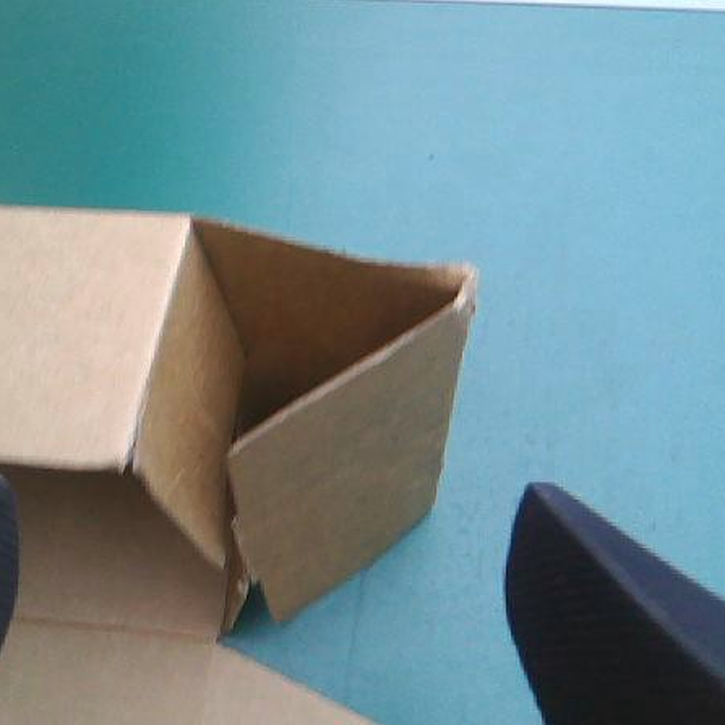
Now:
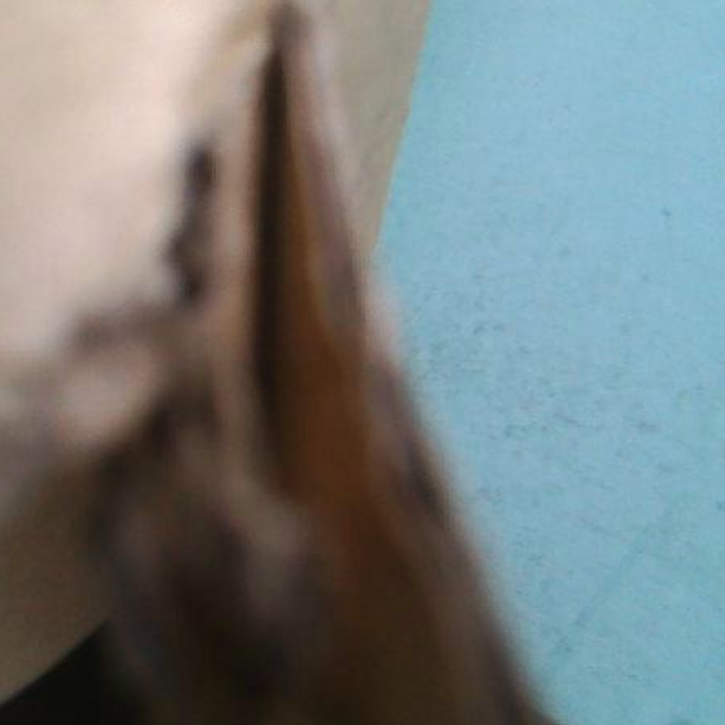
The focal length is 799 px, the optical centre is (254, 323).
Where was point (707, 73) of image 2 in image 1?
[344, 187]
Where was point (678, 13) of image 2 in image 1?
[325, 160]
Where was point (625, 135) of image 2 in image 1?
[311, 229]
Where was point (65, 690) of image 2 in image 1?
on the gripper
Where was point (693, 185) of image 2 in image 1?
[346, 244]
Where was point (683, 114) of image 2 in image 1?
[336, 211]
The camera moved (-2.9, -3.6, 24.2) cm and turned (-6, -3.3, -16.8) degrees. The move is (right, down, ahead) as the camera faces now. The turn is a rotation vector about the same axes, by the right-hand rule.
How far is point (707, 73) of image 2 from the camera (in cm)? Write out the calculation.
In image 1: (344, 187)
Lens distortion: small
With the camera's turn undone = (344, 187) rotated by (6, 3.3, 16.8) degrees = (442, 139)
Disparity in x = 442 - 707 = -265 px
Pixels from centre = 442 - 254 = 188 px
Depth = (focal length · move right - pixels from centre · move ahead) / disparity = (799 · (-2.9) - 188 · 24.2) / (-265) = (-2317.1 - 4549.6) / (-265) = -6866.7 / (-265) = 25.9 cm
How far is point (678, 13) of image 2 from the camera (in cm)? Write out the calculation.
In image 1: (325, 160)
Lens distortion: small
With the camera's turn undone = (325, 160) rotated by (6, 3.3, 16.8) degrees = (432, 106)
Disparity in x = 432 - 678 = -246 px
Pixels from centre = 432 - 254 = 178 px
Depth = (focal length · move right - pixels from centre · move ahead) / disparity = (799 · (-2.9) - 178 · 24.2) / (-246) = (-2317.1 - 4307.6) / (-246) = -6624.7 / (-246) = 26.9 cm
